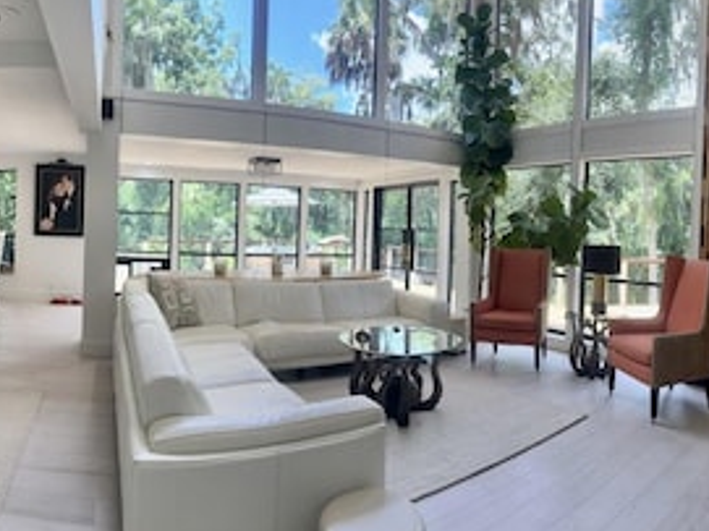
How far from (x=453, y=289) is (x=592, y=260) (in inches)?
104

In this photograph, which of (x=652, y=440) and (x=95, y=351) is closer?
(x=652, y=440)

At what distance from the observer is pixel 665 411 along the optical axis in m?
4.98

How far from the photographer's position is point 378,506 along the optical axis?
2.27 m

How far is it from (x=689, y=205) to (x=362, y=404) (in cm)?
490

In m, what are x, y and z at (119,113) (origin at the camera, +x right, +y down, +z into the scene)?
(-2.04, -1.31, 6.35)

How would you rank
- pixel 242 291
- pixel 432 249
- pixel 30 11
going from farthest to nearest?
1. pixel 432 249
2. pixel 242 291
3. pixel 30 11

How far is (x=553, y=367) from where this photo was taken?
6478mm

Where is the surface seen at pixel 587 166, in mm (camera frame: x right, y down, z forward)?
(2229, -953, 7289)

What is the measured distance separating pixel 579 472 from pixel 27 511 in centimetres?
258

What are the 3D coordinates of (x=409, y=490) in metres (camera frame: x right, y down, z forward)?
(0.25, 1.03, 3.39)

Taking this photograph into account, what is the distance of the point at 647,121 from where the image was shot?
660 cm

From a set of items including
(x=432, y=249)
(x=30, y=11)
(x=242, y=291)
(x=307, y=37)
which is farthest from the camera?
(x=432, y=249)

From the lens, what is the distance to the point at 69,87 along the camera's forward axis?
4.87 m

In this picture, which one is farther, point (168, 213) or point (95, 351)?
point (168, 213)

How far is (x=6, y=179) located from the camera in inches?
404

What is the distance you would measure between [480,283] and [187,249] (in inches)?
156

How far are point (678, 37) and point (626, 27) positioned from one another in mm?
582

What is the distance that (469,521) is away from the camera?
3069 mm

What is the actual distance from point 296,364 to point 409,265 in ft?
13.9

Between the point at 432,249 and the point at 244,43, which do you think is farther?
the point at 432,249

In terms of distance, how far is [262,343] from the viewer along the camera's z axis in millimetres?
5379

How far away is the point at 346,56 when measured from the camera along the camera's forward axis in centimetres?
765
